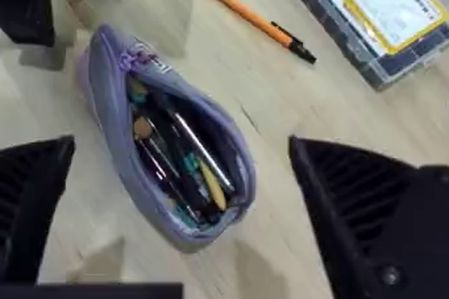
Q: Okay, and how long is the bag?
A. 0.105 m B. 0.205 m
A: B
